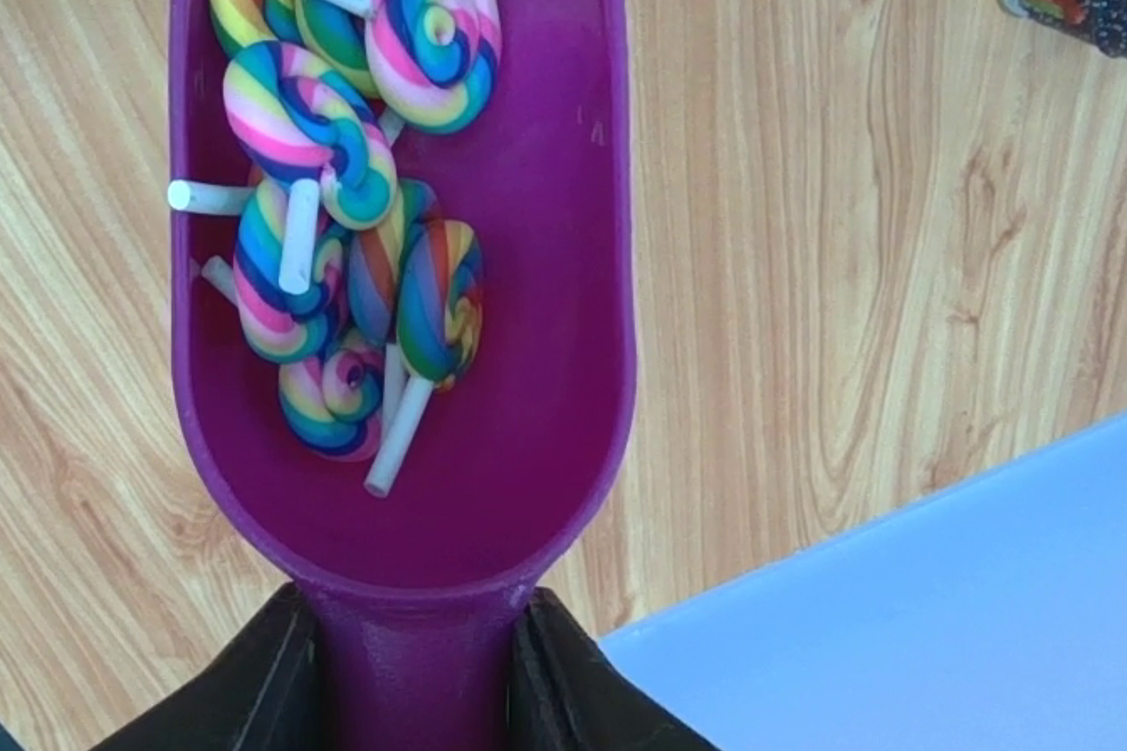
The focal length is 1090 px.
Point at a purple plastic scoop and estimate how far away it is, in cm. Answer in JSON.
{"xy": [419, 565], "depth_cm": 11.4}
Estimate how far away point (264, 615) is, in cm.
12.5
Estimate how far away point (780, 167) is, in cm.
37.4
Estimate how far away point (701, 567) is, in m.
0.50
